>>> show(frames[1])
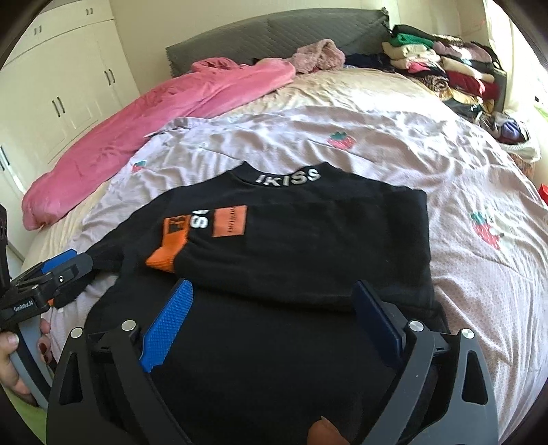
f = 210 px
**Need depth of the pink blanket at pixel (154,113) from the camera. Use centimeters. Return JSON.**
{"value_cm": 65.7}

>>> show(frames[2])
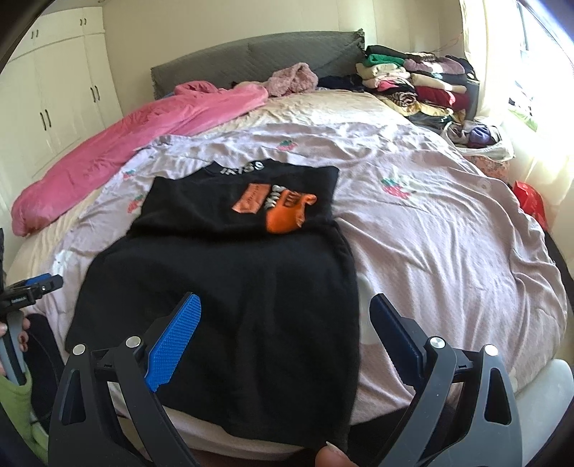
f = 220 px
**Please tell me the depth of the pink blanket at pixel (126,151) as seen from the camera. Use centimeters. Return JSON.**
{"value_cm": 71.5}

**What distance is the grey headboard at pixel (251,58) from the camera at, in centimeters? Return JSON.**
{"value_cm": 152.6}

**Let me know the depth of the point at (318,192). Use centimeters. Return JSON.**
{"value_cm": 34.5}

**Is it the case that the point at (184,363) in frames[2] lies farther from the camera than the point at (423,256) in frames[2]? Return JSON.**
{"value": false}

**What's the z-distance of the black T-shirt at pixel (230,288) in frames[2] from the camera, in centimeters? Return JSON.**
{"value_cm": 23.1}

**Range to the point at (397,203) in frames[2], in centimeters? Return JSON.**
{"value_cm": 31.7}

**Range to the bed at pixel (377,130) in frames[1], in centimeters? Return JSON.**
{"value_cm": 33.8}

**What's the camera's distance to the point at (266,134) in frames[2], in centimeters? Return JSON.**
{"value_cm": 62.5}

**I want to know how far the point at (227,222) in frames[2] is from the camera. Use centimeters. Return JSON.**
{"value_cm": 31.3}

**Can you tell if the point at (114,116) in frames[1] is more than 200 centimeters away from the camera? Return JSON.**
{"value": false}

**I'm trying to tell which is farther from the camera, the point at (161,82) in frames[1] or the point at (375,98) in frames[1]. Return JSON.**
{"value": "point at (161,82) in frames[1]"}

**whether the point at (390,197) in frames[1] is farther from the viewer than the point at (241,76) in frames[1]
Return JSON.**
{"value": false}

